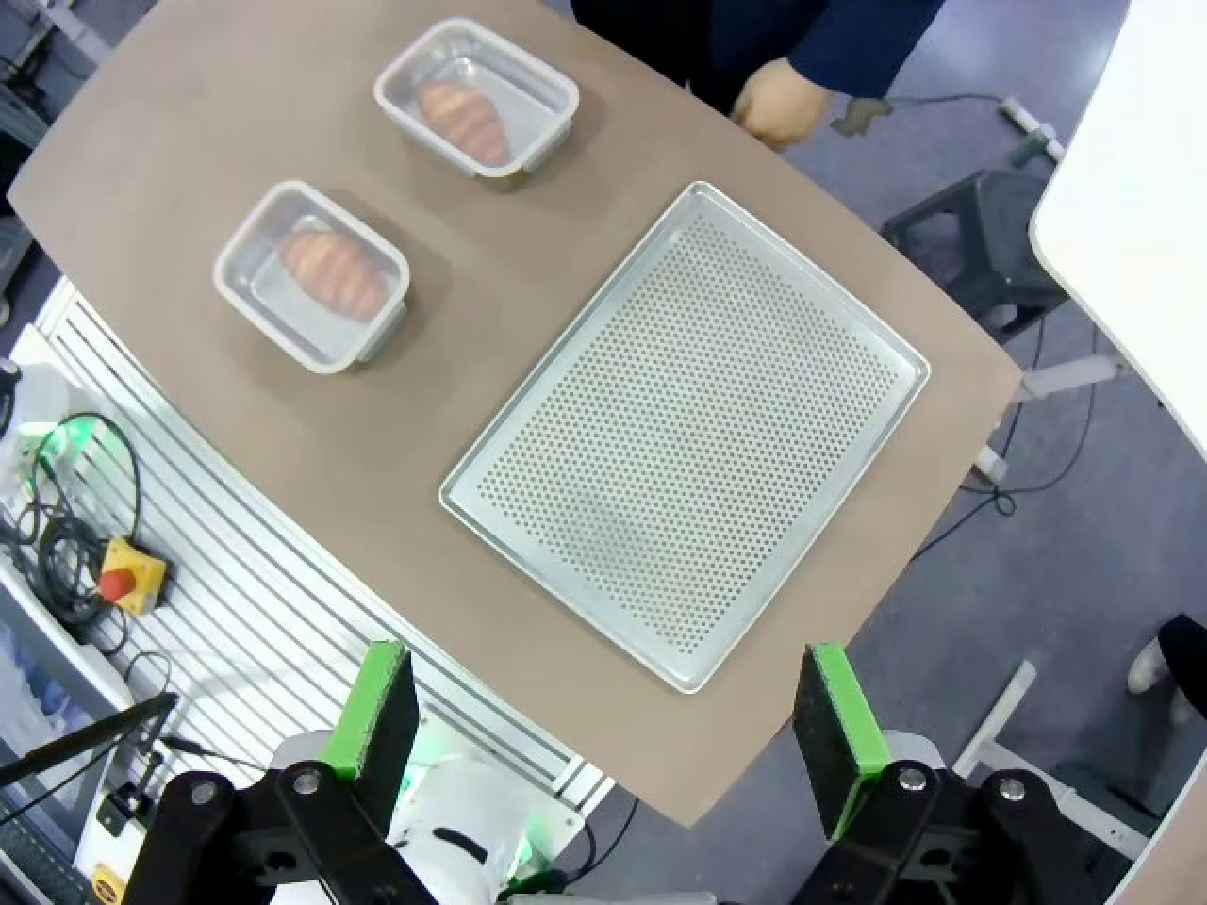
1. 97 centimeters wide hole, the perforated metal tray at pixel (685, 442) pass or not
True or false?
true
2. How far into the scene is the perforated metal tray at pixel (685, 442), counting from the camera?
63.4 centimeters
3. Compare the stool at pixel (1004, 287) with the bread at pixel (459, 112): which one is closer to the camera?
the bread
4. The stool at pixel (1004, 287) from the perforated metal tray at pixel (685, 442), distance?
92.9 centimeters
